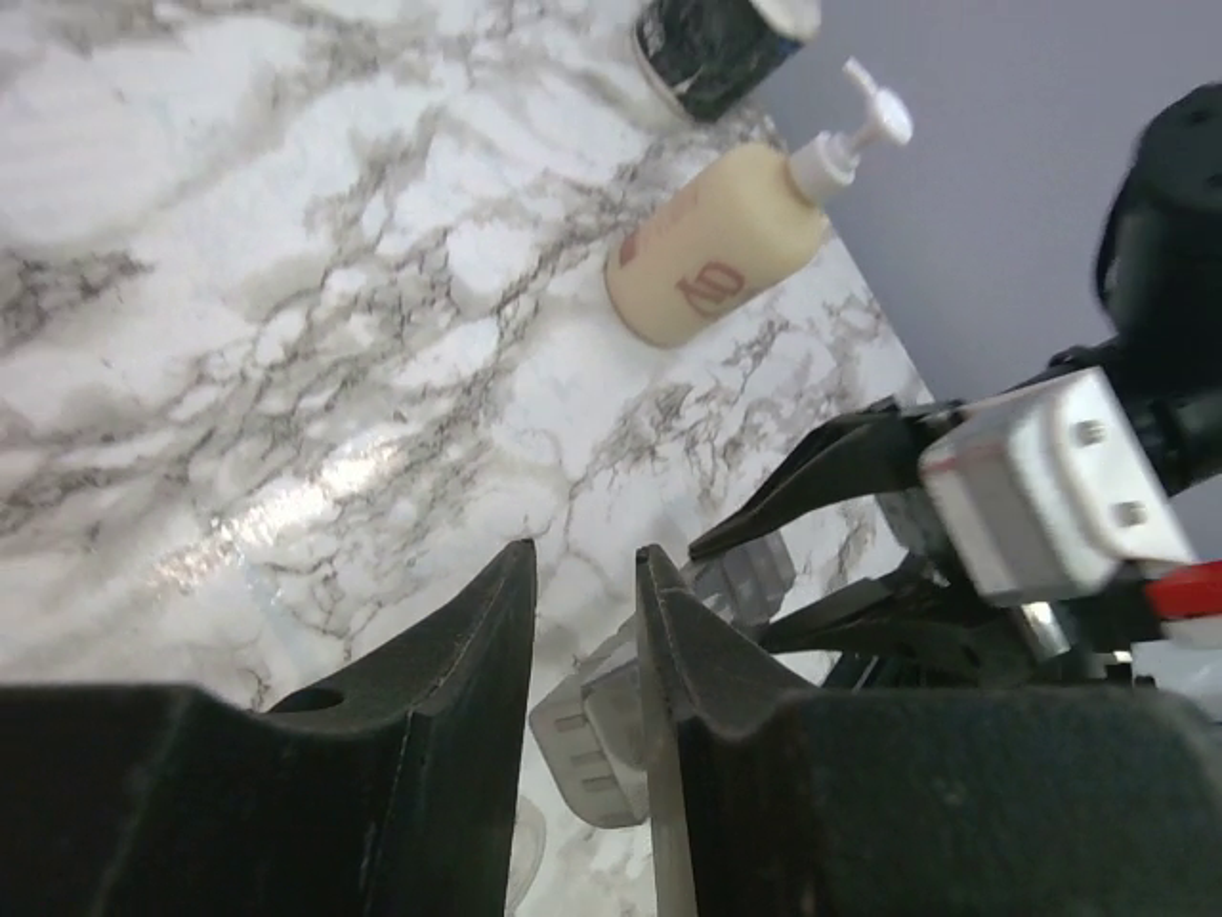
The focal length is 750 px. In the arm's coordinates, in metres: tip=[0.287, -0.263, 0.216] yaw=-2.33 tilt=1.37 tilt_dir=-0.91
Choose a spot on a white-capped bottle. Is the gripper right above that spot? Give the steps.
White-capped bottle: pixel (745, 224)
Going straight down, the gripper lands at: (299, 691)
Gap right in the picture ≈ 0.153 m
Gap up in the picture ≈ 0.238 m
Picture right, in the arm's axes = (cos(yaw), sin(yaw)) = (cos(-2.33), sin(-2.33)) = (-0.688, -0.725)
Picture up, in the arm's axes = (-sin(yaw), cos(yaw)) = (0.725, -0.688)
Move = gap right · picture right + gap up · picture up = 0.153 · (-0.688, -0.725) + 0.238 · (0.725, -0.688) = (0.067, -0.275) m
Goal = tip + move = (0.287, -0.263) + (0.067, -0.275) = (0.354, -0.538) m
Distance to move = √(0.067² + (-0.275)²) = 0.283 m
Lined up (within 0.02 m)? 0.283 ≥ 0.02, so no
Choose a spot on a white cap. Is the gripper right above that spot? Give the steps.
White cap: pixel (821, 167)
Going straight down, the gripper lands at: (299, 691)
Gap right in the picture ≈ 0.167 m
Gap up in the picture ≈ 0.252 m
Picture right, in the arm's axes = (cos(yaw), sin(yaw)) = (cos(-2.33), sin(-2.33)) = (-0.688, -0.725)
Picture up, in the arm's axes = (-sin(yaw), cos(yaw)) = (0.725, -0.688)
Move = gap right · picture right + gap up · picture up = 0.167 · (-0.688, -0.725) + 0.252 · (0.725, -0.688) = (0.068, -0.294) m
Goal = tip + move = (0.287, -0.263) + (0.068, -0.294) = (0.355, -0.557) m
Distance to move = √(0.068² + (-0.294)²) = 0.302 m
Lined up (within 0.02 m)? 0.302 ≥ 0.02, so no
